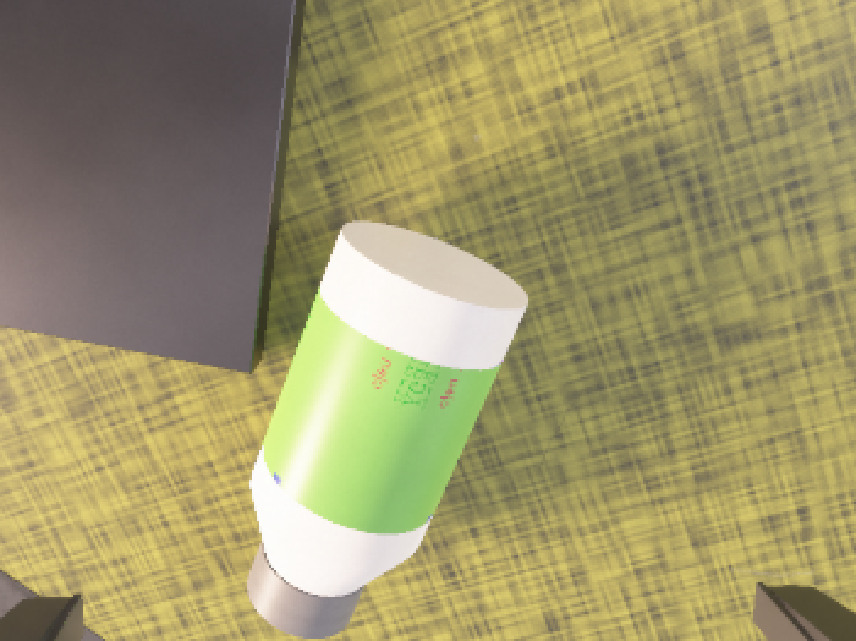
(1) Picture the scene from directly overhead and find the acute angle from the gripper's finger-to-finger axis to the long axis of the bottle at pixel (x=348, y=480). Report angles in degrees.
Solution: Approximately 70°.
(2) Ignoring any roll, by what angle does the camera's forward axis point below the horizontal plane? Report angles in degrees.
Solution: Approximately 71°.
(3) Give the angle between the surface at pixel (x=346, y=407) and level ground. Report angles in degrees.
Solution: Approximately 19°.
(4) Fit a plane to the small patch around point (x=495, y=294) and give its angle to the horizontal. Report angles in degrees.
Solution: Approximately 90°.
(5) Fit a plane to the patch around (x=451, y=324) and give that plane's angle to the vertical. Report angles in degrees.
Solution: Approximately 73°.
